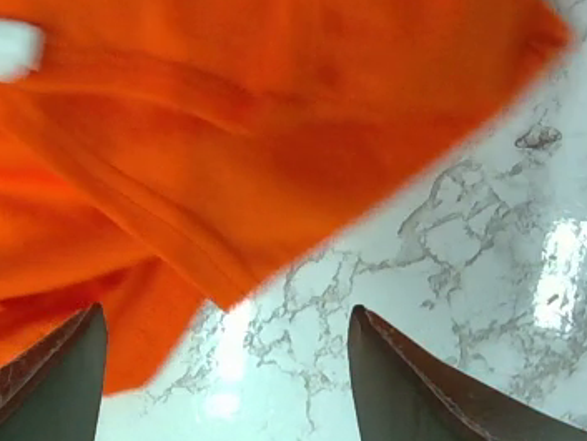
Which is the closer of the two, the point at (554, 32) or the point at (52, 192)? The point at (554, 32).
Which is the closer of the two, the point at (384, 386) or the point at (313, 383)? The point at (384, 386).
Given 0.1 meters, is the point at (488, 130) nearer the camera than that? Nope.
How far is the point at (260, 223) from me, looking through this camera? 0.208 meters.
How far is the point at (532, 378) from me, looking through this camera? 0.220 meters.
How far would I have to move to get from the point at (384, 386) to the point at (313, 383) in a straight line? 0.128 meters.
